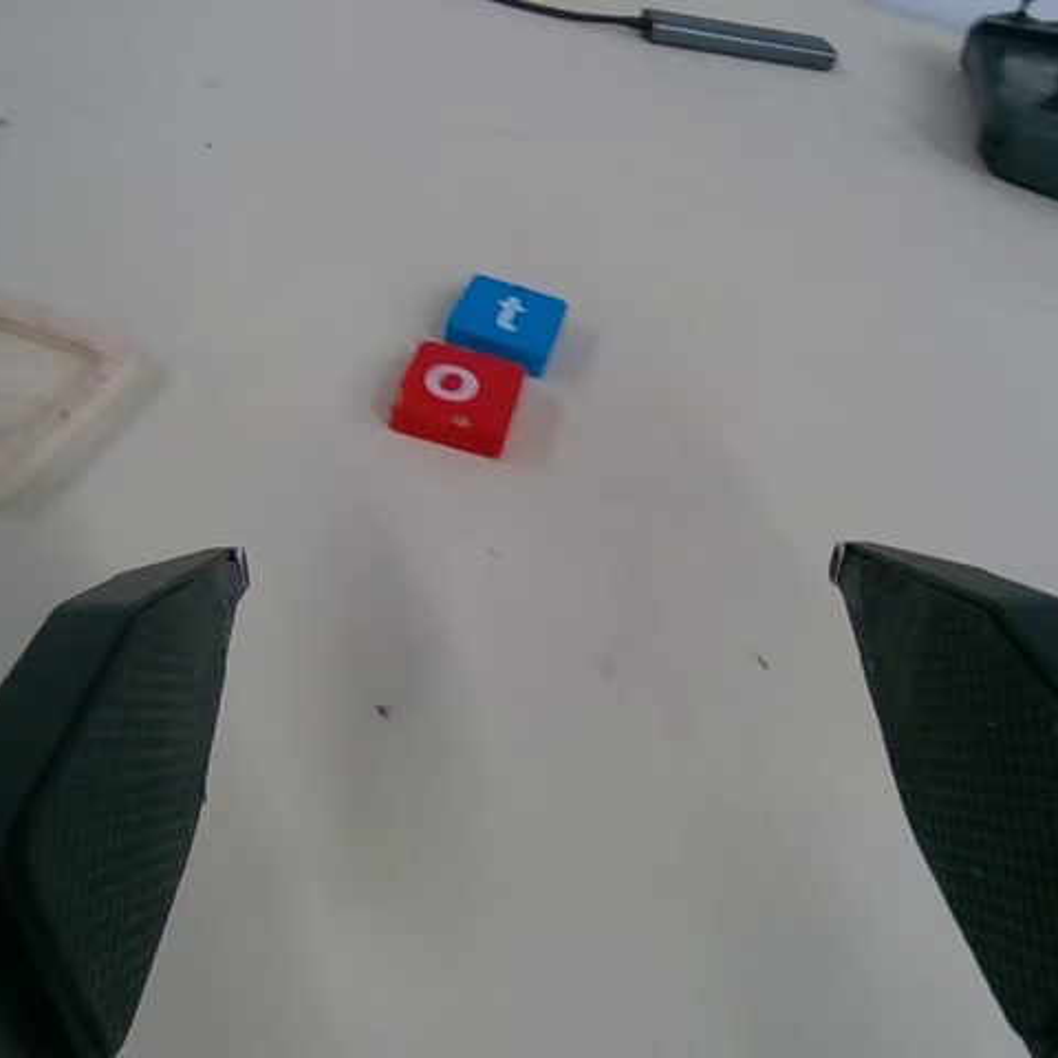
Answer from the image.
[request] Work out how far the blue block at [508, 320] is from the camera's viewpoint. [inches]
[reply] 10.1 inches
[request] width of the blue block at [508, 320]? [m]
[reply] 0.030 meters
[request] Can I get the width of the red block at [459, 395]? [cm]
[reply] 3.0 centimeters
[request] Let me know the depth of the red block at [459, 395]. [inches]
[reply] 9.2 inches
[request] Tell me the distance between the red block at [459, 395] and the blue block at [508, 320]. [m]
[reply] 0.036 meters
